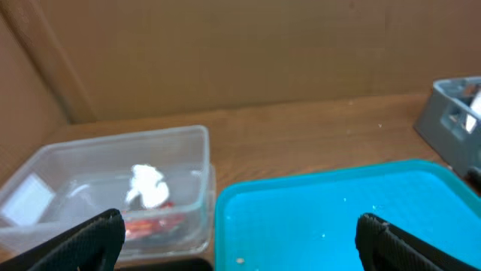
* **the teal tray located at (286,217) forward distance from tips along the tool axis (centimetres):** 22.8
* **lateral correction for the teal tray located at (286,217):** right
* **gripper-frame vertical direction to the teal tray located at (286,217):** down
